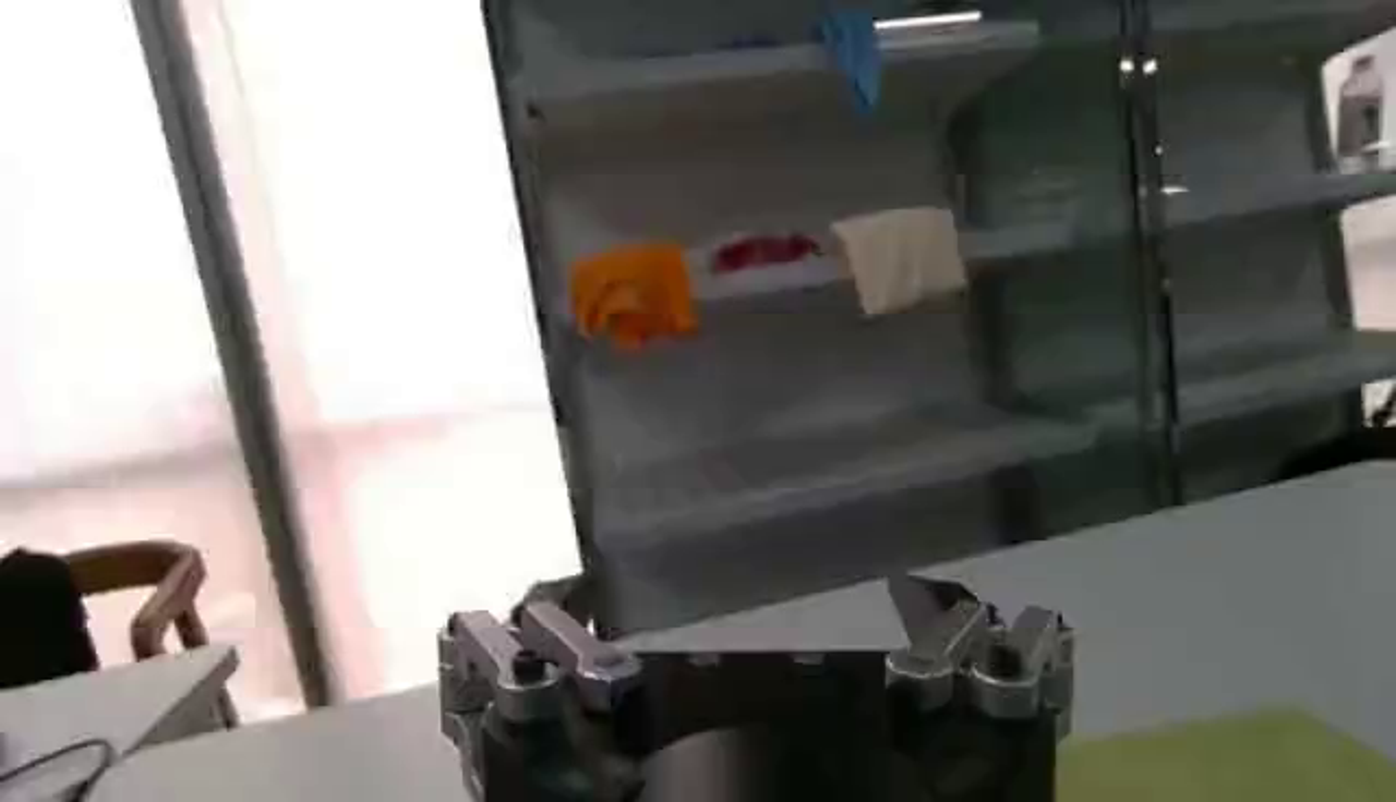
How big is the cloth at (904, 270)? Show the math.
Actual span: about 15.5 cm
Opposite edges: (891, 211), (912, 305)
Apparent span = sqrt((912 - 891)^2 + (305 - 211)^2) = 96 px
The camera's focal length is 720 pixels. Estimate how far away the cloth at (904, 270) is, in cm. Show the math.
Distance from the camera = focal length * actual span / apparent span = 720 * 15.5 / 96 = 116.2 cm
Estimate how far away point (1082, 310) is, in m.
1.440
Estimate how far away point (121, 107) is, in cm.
148.3
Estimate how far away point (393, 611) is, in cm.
166.3
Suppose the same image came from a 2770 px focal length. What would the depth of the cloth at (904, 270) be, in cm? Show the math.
Distance from the camera = focal length * actual span / apparent span = 2770 * 15.5 / 96 = 447.2 cm
